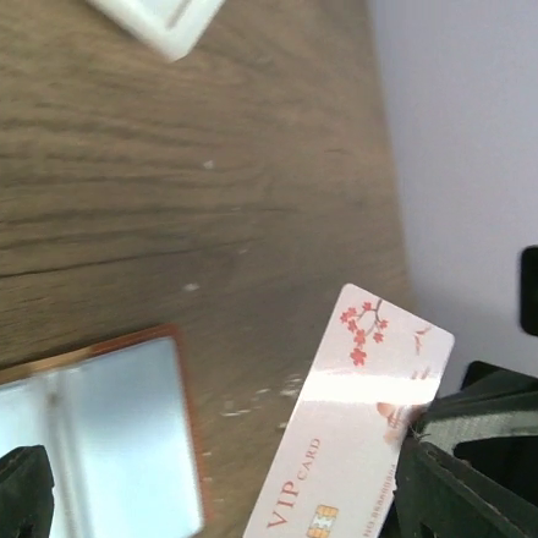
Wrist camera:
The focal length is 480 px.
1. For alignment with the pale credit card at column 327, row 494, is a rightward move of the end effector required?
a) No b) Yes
b) Yes
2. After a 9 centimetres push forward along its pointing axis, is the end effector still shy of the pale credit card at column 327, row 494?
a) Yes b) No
b) No
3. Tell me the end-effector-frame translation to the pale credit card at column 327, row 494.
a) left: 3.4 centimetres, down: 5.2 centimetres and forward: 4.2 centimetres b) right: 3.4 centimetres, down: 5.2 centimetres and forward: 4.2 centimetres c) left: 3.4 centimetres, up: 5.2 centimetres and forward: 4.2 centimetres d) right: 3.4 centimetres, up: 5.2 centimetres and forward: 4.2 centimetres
b) right: 3.4 centimetres, down: 5.2 centimetres and forward: 4.2 centimetres
